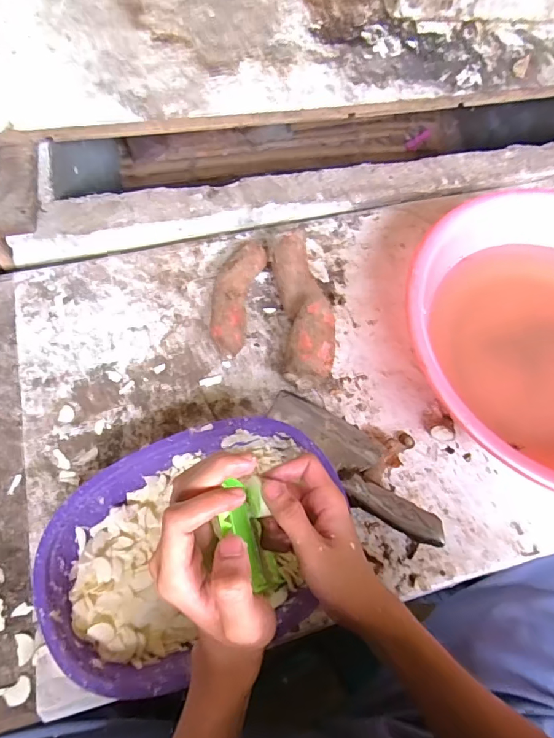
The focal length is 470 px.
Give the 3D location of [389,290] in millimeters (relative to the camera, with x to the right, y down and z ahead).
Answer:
(167, -117, 693)

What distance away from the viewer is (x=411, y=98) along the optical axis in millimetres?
827

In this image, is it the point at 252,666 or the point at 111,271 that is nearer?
the point at 252,666

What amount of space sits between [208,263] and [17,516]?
413mm

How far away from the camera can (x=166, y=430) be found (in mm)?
584

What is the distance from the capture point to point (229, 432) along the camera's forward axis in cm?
51.3

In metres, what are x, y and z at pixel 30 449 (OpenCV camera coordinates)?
(-0.299, 0.097, 0.565)

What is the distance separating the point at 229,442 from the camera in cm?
52.9

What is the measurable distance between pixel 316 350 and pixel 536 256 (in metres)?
0.37

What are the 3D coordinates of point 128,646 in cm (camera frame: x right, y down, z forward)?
(-14.2, 26.6, 44.6)

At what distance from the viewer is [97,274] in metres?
0.68

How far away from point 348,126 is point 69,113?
3.736 ft

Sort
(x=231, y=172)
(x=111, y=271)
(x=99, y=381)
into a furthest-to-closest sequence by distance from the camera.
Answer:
(x=231, y=172) > (x=111, y=271) > (x=99, y=381)

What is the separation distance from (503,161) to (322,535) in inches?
29.52

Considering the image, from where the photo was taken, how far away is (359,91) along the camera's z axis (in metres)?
0.82

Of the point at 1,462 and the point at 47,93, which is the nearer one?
the point at 1,462

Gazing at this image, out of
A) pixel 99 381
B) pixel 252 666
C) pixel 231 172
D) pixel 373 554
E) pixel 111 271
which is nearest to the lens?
pixel 252 666

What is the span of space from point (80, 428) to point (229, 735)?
390 mm

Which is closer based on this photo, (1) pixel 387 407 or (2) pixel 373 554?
(2) pixel 373 554

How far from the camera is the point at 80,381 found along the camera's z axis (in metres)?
0.60

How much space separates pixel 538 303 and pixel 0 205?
0.79m

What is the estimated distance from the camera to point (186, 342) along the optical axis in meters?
0.64

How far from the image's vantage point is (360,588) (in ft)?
1.14
